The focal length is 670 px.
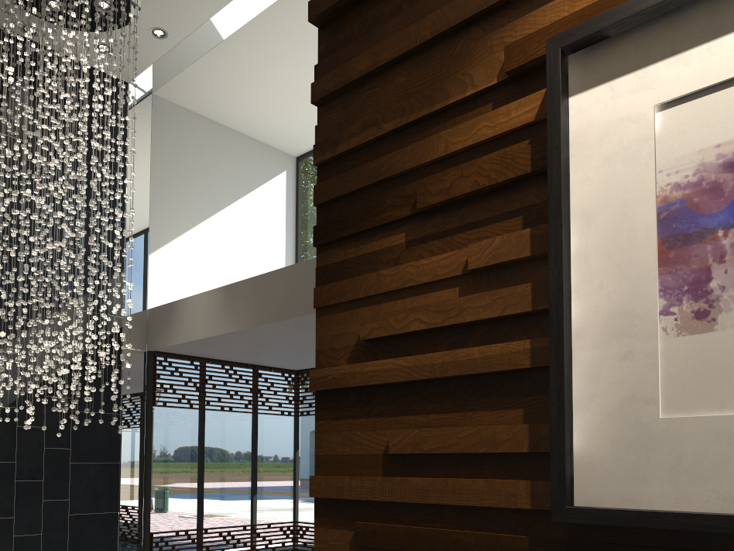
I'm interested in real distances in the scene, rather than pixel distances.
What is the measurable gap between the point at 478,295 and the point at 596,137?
30 cm

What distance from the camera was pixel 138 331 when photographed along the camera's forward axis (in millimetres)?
7858

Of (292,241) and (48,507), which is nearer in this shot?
(48,507)

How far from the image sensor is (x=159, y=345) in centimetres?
769

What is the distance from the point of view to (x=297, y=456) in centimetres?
913

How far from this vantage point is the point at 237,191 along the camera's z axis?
9412mm

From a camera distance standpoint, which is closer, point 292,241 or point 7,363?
point 7,363

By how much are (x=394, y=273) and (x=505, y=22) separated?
18.8 inches

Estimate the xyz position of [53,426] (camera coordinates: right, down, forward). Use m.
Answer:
(-3.33, 1.57, 6.87)

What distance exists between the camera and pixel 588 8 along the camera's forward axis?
1.17m

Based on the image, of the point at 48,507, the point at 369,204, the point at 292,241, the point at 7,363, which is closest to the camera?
the point at 369,204

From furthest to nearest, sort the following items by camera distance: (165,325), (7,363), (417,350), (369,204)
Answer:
(165,325) > (7,363) > (369,204) > (417,350)

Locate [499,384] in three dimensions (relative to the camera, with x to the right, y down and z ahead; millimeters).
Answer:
(232, 187, 1154)

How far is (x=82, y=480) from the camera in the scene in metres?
6.95

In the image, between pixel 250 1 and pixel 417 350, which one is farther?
pixel 250 1

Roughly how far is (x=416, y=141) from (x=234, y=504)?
7782 mm

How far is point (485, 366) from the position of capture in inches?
45.7

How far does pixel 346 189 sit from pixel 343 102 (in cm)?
21

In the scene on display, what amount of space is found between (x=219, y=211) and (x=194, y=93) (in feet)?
4.54

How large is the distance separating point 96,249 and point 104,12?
2.20 meters

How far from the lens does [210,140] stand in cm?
926

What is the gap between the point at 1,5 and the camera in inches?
285

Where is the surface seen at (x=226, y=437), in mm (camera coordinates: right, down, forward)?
(-1824, 2060, 8414)
